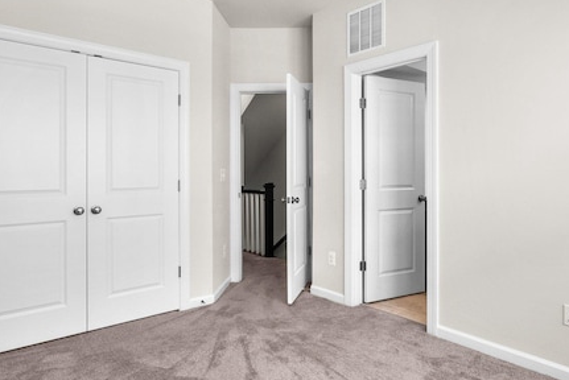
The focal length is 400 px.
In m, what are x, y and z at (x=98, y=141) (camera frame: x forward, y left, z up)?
(2.94, 1.35, 0.35)

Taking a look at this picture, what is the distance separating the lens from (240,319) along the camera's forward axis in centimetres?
317

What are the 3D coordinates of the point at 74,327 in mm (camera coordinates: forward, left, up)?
(2883, 1466, -961)

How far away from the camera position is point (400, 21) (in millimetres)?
3024

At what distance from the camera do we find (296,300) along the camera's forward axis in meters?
3.68

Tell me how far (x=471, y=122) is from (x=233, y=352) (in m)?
2.14

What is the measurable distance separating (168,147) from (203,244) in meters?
0.90

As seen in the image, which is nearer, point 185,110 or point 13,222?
point 13,222

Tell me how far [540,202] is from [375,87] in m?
1.69

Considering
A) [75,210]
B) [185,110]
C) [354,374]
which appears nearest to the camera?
[354,374]

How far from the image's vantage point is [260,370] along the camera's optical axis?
234cm

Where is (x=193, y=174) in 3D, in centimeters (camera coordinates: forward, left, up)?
(346, 78, 13)

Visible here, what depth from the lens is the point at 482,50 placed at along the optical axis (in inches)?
100.0

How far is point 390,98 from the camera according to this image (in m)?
3.61

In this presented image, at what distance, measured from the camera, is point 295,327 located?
9.88 feet

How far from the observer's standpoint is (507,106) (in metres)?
2.44

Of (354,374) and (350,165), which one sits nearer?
(354,374)

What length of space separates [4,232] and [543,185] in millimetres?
3277

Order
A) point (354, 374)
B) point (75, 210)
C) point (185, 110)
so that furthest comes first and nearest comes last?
point (185, 110)
point (75, 210)
point (354, 374)

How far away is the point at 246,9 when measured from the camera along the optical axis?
145 inches

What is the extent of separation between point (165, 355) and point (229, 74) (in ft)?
9.02

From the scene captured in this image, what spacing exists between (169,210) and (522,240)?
2535 millimetres

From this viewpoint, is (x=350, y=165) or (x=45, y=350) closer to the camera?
(x=45, y=350)
